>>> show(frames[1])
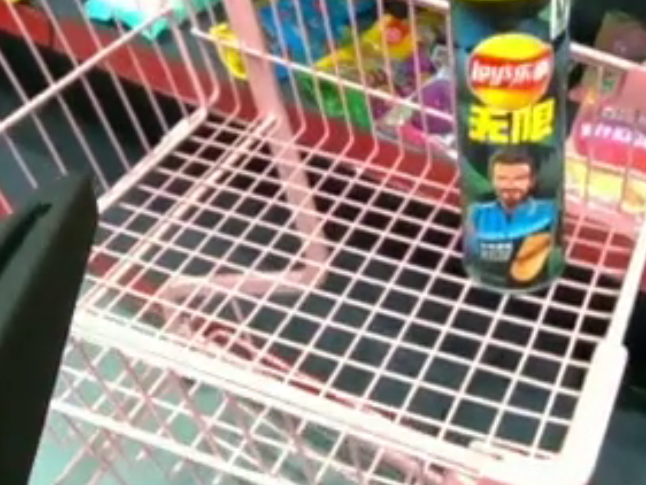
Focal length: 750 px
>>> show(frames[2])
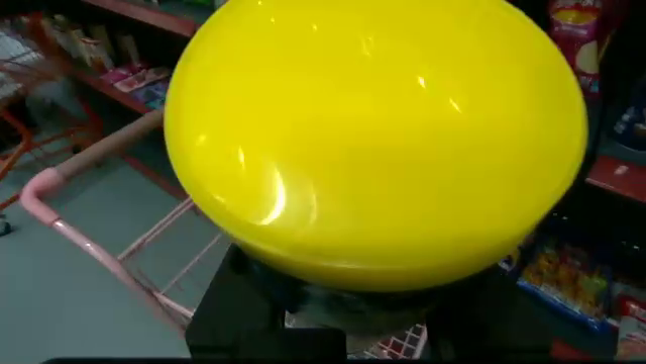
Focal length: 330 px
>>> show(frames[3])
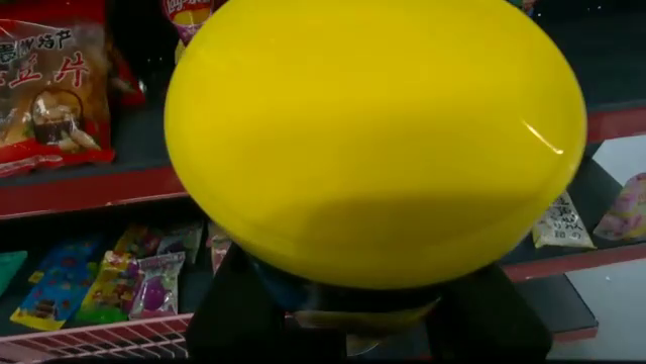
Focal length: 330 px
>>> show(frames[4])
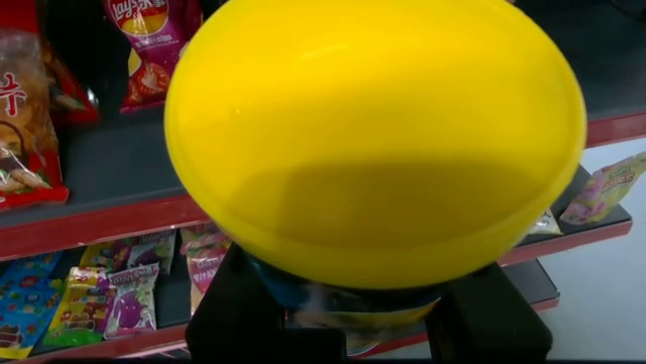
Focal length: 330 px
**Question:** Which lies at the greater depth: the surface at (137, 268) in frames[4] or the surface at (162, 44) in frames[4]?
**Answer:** The surface at (137, 268) in frames[4].

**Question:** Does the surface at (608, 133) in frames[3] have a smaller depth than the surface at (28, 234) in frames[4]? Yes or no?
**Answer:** No.

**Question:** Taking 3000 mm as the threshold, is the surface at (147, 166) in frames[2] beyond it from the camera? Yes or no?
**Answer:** No.

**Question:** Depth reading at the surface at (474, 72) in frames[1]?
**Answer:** About 389 mm.

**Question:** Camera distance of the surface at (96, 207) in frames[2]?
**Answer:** About 1532 mm.

